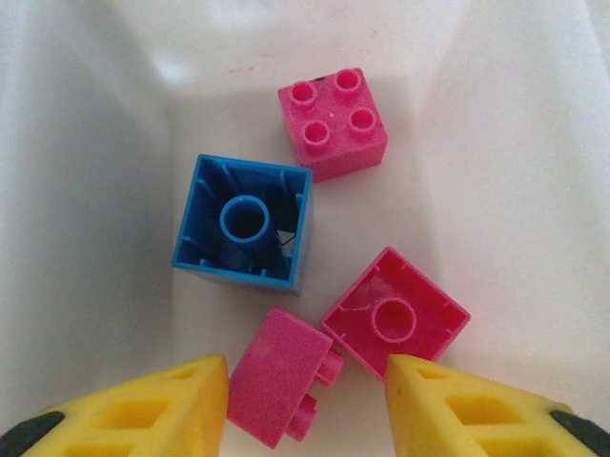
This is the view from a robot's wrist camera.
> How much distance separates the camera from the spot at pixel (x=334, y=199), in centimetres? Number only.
18.2
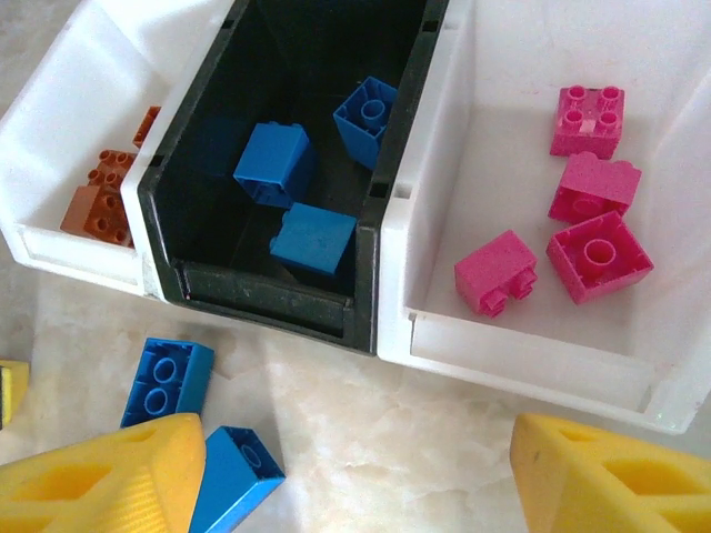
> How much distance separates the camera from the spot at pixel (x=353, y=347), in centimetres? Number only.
19.9
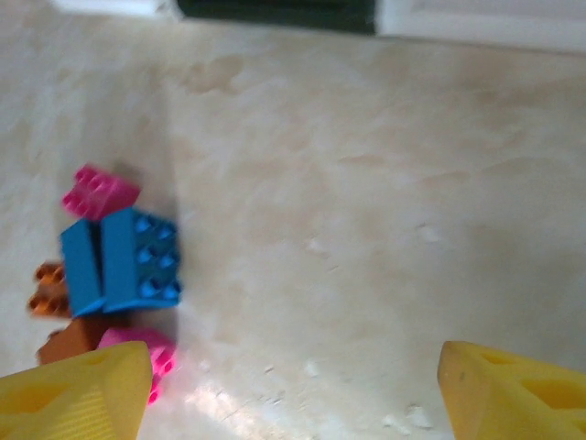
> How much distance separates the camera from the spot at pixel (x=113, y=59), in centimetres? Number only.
26.4
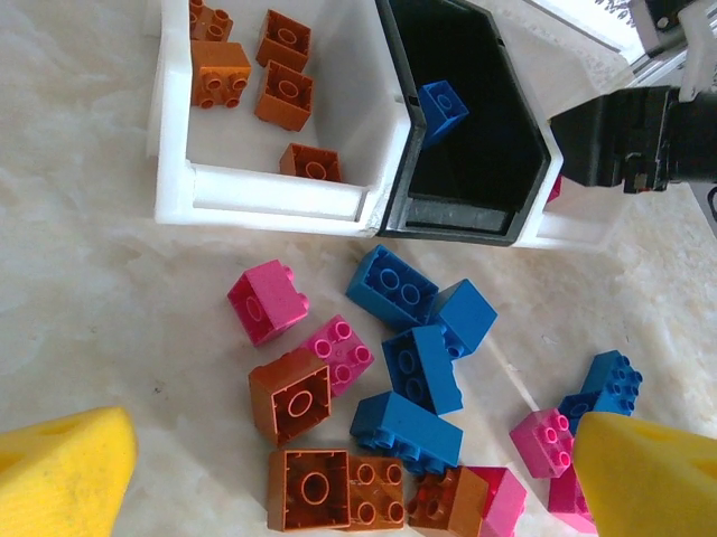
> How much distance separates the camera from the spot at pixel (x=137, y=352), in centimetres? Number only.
19.7
